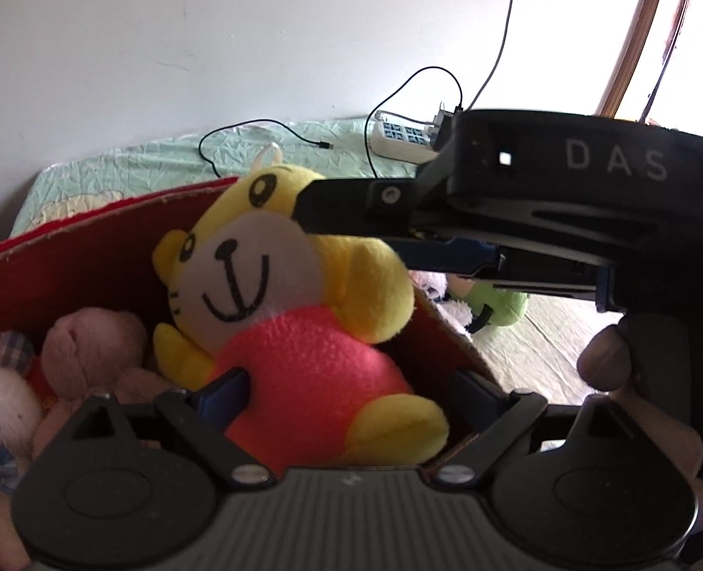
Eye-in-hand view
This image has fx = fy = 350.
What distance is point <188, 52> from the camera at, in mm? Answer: 405 millimetres.
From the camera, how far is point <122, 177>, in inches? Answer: 15.7 inches.
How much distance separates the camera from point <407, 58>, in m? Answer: 0.584 metres.
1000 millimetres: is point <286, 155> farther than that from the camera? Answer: No.
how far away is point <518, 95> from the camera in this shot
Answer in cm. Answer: 78.0 centimetres.
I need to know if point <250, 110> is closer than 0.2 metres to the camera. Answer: No.
